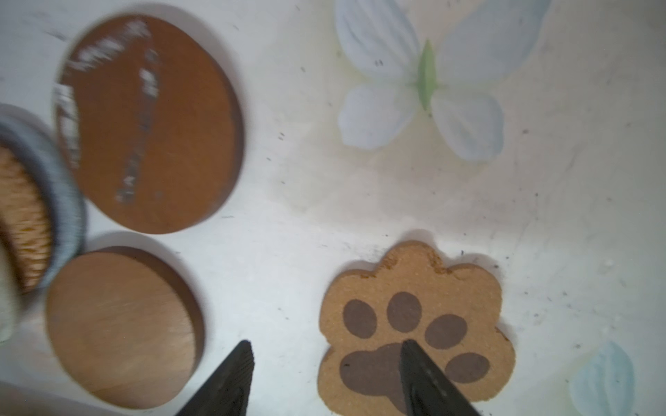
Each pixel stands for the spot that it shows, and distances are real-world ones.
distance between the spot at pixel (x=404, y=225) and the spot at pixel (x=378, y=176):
0.03 metres.
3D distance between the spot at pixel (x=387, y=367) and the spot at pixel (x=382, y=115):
0.14 metres.
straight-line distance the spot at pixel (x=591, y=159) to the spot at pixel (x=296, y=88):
0.16 metres.
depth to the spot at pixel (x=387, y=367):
0.14 metres.
